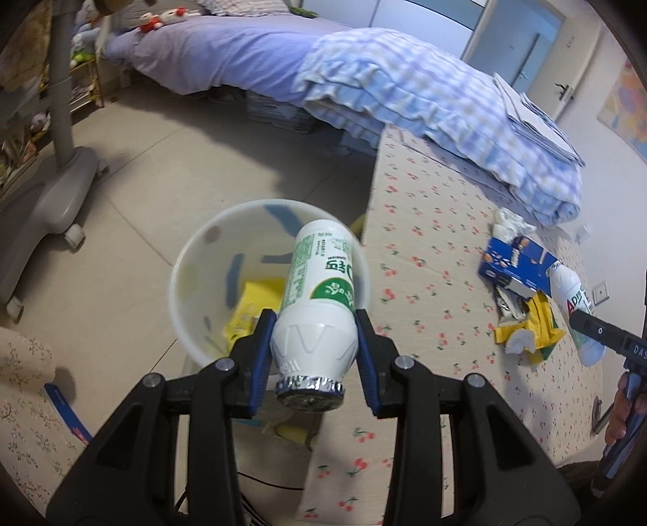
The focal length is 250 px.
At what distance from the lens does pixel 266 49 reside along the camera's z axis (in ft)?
1.641

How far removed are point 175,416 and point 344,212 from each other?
0.689 metres

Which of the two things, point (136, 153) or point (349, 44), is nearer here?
point (349, 44)

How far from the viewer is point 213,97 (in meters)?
0.909

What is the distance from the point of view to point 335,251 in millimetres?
131

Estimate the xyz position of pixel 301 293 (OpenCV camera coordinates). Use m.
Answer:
(-0.005, 0.017, 0.105)

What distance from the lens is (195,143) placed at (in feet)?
2.446

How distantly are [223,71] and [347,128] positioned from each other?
44.8 centimetres

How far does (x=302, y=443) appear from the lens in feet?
0.951

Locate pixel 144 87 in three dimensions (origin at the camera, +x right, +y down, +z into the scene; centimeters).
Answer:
(-100.7, -99.6, 96.5)

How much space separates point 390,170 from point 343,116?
0.927ft

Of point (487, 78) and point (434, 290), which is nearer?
point (434, 290)

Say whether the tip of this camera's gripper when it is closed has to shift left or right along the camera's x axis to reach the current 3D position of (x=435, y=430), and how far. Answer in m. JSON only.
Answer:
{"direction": "right", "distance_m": 0.031}

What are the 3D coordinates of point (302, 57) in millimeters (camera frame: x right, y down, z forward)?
(-29, -495, 480)

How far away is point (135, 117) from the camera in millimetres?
789

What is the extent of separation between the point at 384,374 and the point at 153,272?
57.6 cm

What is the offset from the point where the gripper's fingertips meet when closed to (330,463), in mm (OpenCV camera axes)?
(13, 124, 9)

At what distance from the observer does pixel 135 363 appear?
38.0 cm

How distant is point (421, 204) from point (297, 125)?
2.371 feet

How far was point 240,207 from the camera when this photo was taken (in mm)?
254

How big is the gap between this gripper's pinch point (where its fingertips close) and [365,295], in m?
0.089

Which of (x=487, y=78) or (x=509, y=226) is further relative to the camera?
(x=487, y=78)

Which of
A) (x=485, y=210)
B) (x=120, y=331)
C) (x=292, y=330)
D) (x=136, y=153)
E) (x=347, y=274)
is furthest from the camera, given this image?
(x=136, y=153)

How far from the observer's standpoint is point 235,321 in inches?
11.94

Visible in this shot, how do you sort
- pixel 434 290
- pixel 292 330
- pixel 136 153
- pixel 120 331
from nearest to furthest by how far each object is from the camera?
pixel 292 330
pixel 434 290
pixel 120 331
pixel 136 153

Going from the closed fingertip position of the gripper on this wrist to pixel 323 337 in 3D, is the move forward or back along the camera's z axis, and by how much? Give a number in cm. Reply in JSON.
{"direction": "back", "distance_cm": 4.5}

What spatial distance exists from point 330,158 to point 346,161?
0.059 metres
